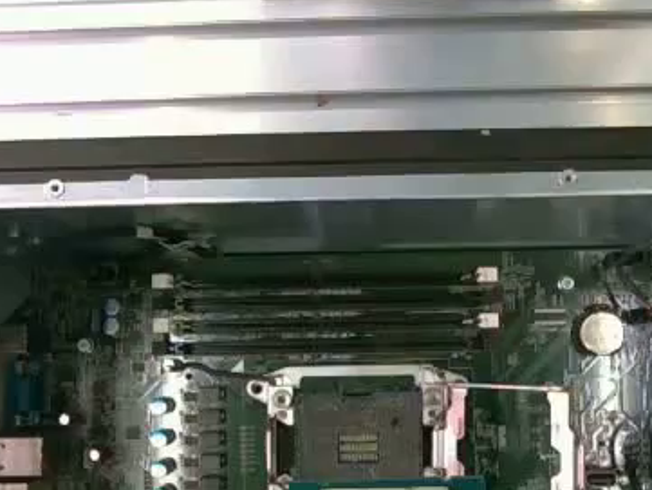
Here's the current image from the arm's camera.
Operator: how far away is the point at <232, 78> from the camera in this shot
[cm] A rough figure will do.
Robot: 38 centimetres
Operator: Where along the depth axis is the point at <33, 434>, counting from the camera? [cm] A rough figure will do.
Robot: 31 centimetres
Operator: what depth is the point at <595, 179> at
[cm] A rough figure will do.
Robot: 19 centimetres
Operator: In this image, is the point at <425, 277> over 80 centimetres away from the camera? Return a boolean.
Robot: false
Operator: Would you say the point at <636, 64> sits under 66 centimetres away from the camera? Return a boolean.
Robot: true
